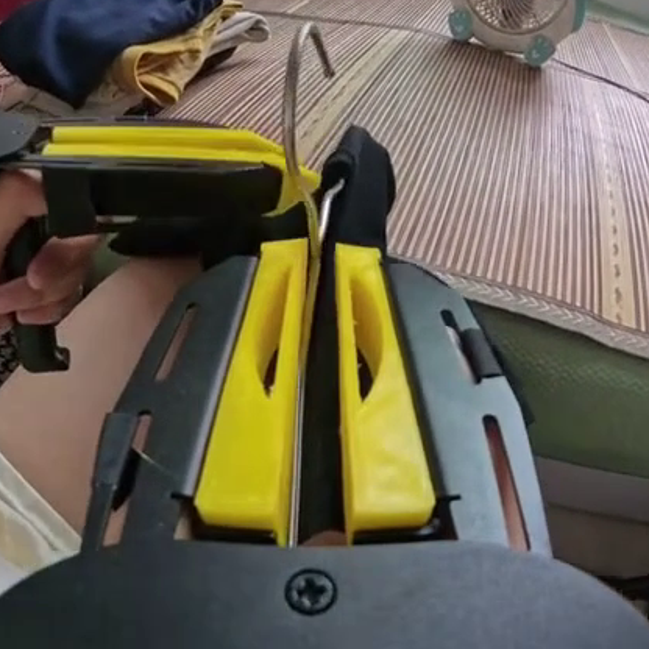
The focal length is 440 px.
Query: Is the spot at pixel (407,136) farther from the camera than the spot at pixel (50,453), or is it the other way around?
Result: The spot at pixel (407,136).
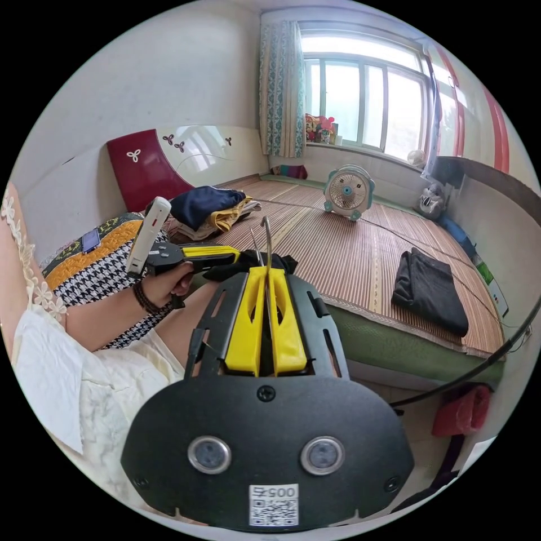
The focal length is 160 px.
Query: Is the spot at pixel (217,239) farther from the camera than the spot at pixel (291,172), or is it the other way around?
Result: The spot at pixel (291,172).
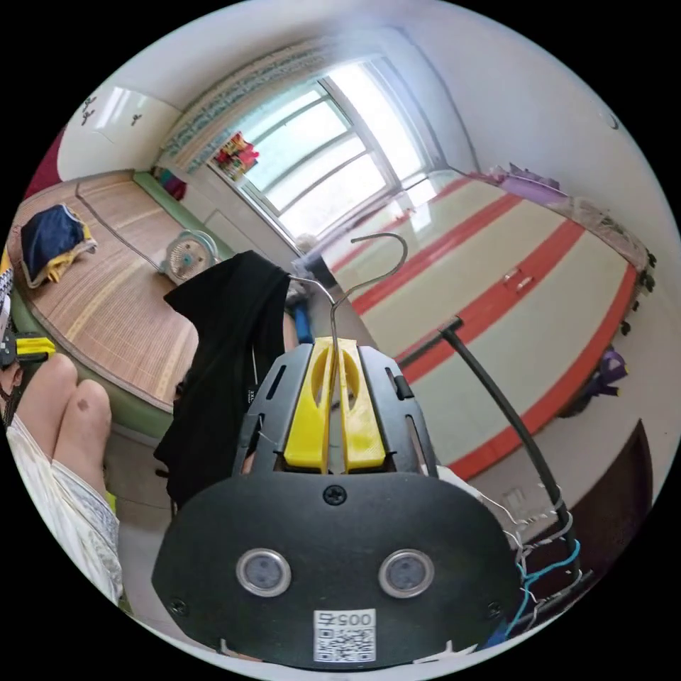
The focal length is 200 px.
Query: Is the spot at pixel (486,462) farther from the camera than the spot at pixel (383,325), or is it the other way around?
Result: The spot at pixel (383,325).
